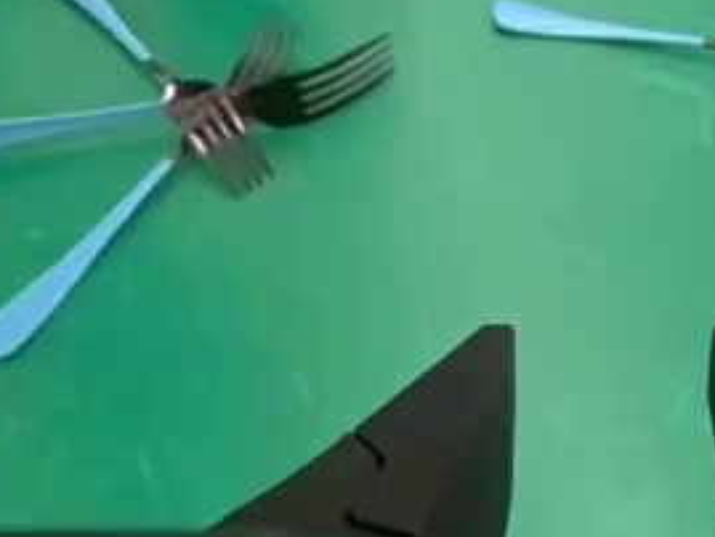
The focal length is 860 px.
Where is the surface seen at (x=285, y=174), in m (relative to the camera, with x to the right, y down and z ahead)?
(-0.027, -0.038, 0.360)

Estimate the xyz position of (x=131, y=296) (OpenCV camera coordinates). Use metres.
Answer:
(-0.081, 0.010, 0.342)

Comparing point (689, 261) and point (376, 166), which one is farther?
point (376, 166)

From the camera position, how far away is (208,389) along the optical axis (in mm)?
319

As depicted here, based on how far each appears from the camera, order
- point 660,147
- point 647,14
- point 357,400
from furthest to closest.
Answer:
1. point 647,14
2. point 660,147
3. point 357,400

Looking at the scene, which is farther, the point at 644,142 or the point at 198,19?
the point at 198,19

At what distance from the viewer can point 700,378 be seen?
0.292m

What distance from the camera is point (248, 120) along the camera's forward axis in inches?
14.70

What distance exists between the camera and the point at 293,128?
372 mm

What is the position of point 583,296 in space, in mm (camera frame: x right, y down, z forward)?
(84, 11, 315)

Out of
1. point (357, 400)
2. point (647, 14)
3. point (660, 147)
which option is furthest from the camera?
point (647, 14)

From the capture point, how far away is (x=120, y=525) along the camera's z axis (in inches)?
11.79

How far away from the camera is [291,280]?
335 mm

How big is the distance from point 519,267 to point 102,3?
23.2cm

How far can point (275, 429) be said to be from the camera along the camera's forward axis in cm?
30.8

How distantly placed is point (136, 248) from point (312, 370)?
88 mm

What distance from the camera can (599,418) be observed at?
0.291 m

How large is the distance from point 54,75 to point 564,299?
0.243m

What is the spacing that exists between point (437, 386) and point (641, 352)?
23.4 cm

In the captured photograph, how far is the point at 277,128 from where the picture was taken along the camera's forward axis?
37.2cm

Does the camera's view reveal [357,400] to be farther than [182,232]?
No

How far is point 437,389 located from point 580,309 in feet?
0.780

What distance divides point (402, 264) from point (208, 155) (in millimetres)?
94
